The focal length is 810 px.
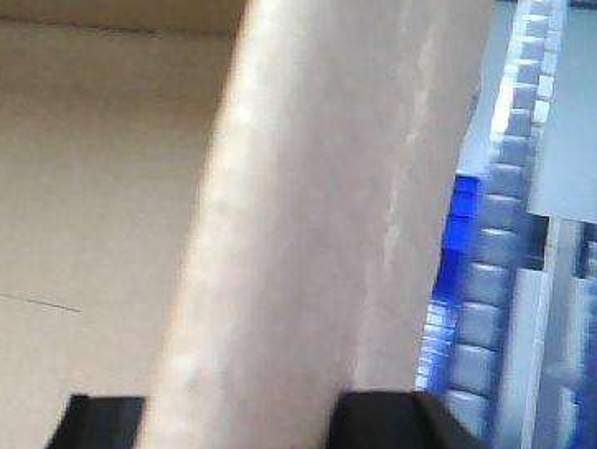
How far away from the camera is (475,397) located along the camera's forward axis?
0.521 m

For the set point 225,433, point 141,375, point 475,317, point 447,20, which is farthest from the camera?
point 475,317

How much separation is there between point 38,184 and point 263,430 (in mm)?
307

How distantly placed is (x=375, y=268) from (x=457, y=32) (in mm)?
71

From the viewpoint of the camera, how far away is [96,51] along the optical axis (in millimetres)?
373

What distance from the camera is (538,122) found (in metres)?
0.685

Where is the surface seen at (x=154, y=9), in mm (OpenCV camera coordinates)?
(-60, -90, 341)

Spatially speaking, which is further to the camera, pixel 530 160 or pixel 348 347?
pixel 530 160

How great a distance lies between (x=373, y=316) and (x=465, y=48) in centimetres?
8.4

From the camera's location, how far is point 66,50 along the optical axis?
0.377 m

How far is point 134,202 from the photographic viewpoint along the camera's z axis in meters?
0.352

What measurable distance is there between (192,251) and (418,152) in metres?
0.083

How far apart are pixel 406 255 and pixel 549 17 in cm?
67.2

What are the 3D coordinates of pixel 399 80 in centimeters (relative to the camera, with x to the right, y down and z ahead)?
(1.6, -2.3, 13.1)

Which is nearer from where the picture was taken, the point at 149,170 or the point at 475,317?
the point at 149,170

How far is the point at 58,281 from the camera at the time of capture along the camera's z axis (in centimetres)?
35.2

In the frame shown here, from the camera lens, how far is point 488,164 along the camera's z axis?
65.2cm

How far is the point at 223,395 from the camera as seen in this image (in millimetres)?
77

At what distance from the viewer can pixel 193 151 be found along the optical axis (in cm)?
35.2

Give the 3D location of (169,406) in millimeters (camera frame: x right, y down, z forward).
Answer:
(-12, 17, 76)

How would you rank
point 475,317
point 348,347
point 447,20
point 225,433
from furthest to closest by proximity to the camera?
point 475,317, point 447,20, point 348,347, point 225,433

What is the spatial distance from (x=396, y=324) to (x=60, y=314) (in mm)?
224
